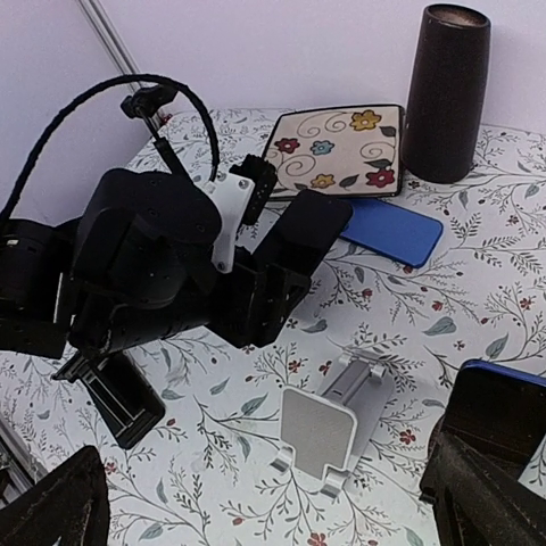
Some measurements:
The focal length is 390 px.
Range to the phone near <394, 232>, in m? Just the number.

0.435

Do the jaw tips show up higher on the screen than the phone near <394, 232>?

no

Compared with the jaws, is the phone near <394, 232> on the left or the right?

right

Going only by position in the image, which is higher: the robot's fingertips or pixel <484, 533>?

the robot's fingertips

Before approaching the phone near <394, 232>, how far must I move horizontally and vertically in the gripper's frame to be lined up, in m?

0.151 to the right, 0.057 down

